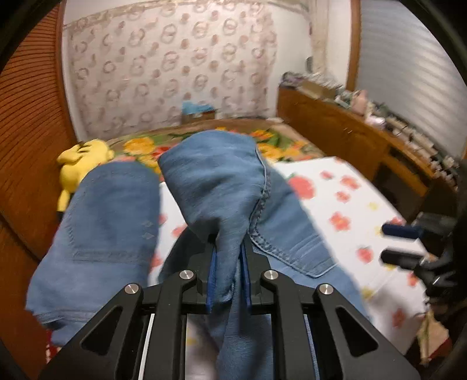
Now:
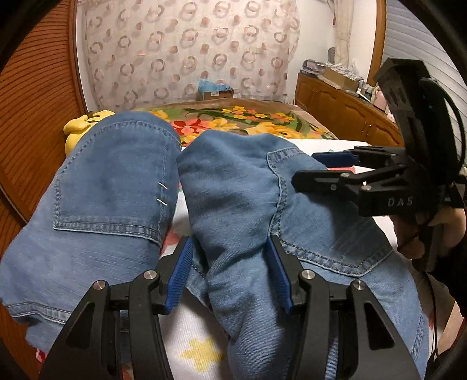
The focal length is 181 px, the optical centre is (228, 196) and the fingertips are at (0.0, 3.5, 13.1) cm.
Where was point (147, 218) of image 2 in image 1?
[138, 250]
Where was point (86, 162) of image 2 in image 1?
[89, 207]
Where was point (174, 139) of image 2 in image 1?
[154, 183]
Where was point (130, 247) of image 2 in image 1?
[128, 271]
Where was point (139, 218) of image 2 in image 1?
[133, 250]
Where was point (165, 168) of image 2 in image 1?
[148, 210]
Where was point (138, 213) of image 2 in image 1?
[132, 246]
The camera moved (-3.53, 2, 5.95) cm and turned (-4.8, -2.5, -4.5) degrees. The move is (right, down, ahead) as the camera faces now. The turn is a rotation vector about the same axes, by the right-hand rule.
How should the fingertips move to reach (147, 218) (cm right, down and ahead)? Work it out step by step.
Same point in image 1: (138, 250)
Lens distortion: too large to triangulate
Depth by eye: about 12.9 cm
Right of the camera: about -6.3 cm
Down from the camera: about 1.7 cm
From the fingertips = (right, down, depth) - fingertips = (-6.3, 1.7, 12.9) - (0.0, 3.5, 13.1) = (-6.3, -1.8, -0.2) cm
Between the fingers? no
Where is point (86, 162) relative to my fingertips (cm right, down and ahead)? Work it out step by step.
Same point in image 1: (89, 207)
Lens distortion: too large to triangulate
Depth by eye: about 15.7 cm
Right of the camera: about -16.3 cm
Down from the camera: about -3.9 cm
From the fingertips = (right, down, depth) - fingertips = (-16.3, -3.9, 15.7) - (0.0, 3.5, 13.1) = (-16.3, -7.4, 2.6) cm
Between the fingers? no
